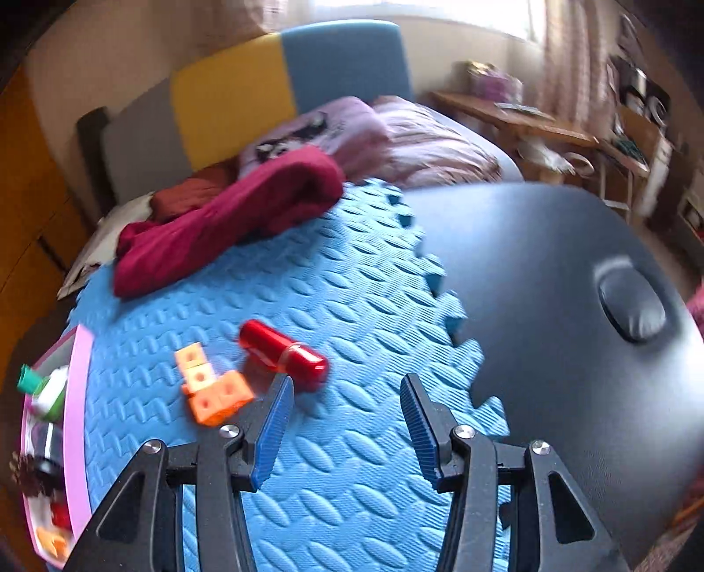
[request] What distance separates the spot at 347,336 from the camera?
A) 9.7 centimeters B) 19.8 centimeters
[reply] B
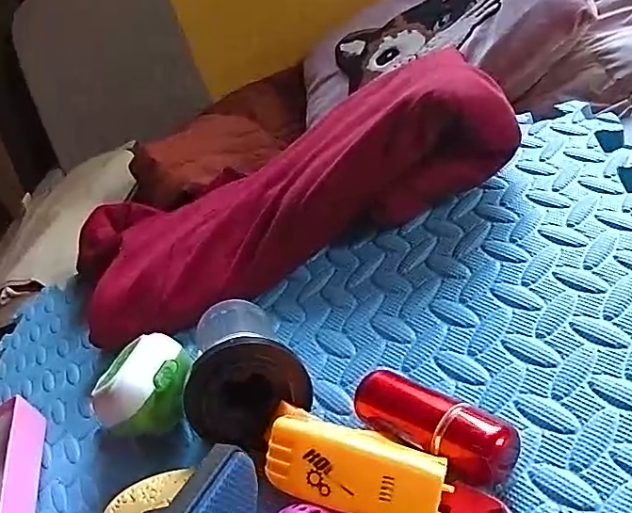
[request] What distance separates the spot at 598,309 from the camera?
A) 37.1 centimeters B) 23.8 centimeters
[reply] B
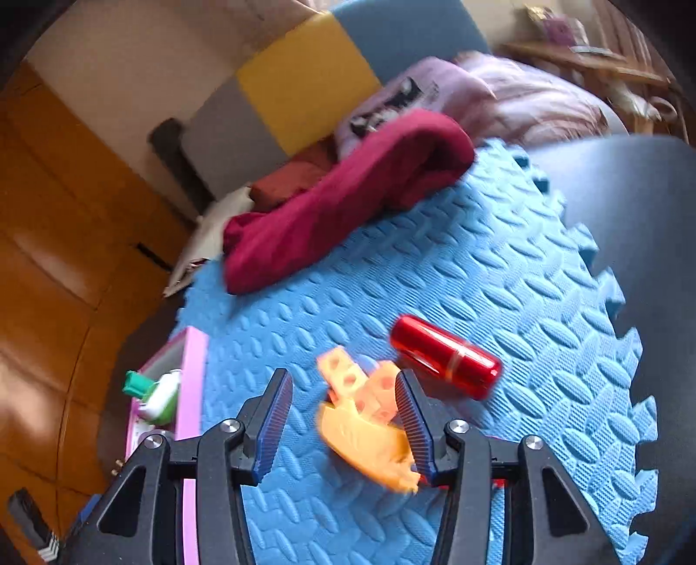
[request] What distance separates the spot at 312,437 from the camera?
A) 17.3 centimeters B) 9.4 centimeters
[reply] A
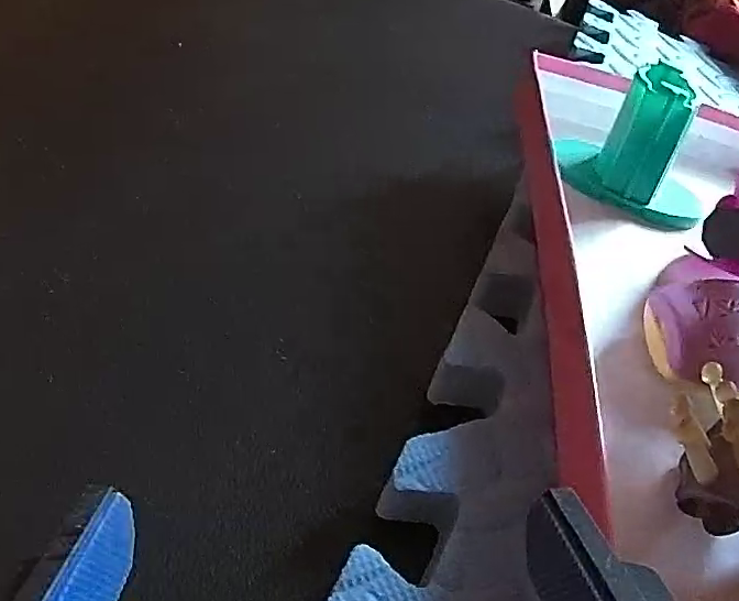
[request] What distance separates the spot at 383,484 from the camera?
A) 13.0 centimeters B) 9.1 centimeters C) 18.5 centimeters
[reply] C
